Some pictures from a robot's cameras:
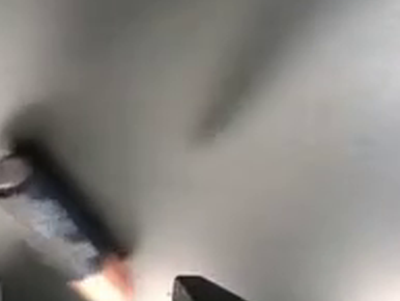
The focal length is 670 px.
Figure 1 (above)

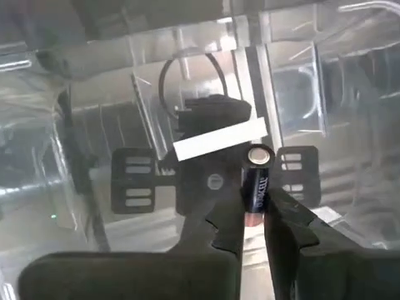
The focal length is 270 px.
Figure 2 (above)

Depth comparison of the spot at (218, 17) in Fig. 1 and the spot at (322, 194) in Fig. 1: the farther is the spot at (322, 194) in Fig. 1.
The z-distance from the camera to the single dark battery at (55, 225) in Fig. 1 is 11 cm.
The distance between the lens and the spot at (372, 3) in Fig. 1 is 8 cm.
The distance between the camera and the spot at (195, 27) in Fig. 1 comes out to 9 cm.
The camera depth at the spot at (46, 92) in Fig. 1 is 11 cm.
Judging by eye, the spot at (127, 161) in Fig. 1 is 12 cm from the camera.
